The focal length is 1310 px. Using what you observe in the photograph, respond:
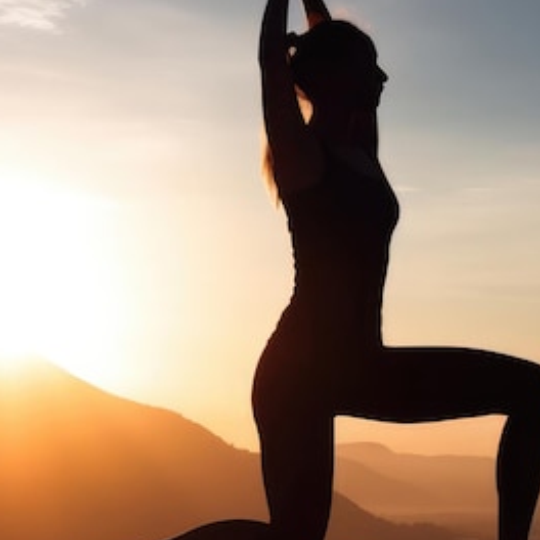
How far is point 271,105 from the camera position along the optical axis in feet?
17.4

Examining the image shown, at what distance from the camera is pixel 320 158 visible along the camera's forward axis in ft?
17.4

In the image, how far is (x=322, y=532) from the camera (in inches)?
218

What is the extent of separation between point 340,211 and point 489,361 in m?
0.83

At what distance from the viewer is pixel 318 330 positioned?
17.5ft

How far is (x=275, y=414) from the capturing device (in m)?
5.36

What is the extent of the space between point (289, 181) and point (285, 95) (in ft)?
1.14

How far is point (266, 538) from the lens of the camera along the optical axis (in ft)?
18.4

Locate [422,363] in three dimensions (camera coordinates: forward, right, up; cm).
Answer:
(523, 60, -37)

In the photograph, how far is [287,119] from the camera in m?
5.28

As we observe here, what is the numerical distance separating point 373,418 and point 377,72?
147cm

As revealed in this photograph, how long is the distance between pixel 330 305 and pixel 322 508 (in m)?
0.89

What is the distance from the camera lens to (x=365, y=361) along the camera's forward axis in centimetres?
529

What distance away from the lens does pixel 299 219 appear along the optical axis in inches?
211

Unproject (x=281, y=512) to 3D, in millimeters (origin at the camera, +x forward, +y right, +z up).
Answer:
(5536, 46, -1025)

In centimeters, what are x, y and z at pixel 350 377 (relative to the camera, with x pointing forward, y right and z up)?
(528, 32, -43)
